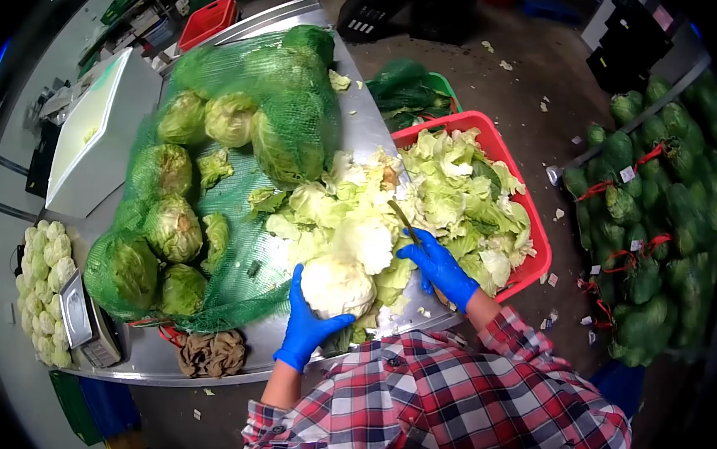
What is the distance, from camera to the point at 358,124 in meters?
0.556

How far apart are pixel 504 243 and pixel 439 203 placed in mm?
261

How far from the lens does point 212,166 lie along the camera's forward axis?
541 millimetres

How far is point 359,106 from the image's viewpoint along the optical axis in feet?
1.845

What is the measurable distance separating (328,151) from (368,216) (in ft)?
0.471

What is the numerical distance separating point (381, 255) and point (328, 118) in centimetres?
26.1

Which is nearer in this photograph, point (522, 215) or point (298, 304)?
point (298, 304)

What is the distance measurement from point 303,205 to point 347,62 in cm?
41.7

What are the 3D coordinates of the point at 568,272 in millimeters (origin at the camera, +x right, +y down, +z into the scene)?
(1237, 279, 1105)

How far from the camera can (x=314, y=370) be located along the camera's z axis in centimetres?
42.5

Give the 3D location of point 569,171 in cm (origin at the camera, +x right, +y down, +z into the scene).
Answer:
(114.3, -28.8, 101.1)

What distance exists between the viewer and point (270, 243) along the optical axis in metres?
0.520

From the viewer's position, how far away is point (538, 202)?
1.215 meters

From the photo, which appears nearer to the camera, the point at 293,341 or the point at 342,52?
the point at 293,341

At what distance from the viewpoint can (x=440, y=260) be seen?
0.378m

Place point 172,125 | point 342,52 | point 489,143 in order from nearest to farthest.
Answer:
point 172,125, point 342,52, point 489,143

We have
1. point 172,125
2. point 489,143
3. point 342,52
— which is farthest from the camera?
point 489,143

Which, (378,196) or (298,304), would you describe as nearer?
(298,304)

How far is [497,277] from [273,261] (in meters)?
0.608

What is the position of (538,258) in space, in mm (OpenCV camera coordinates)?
(600, 112, 695)

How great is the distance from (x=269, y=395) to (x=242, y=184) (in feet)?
1.466

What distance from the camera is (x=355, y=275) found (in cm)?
39.9

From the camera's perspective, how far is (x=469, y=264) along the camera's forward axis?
69.3cm
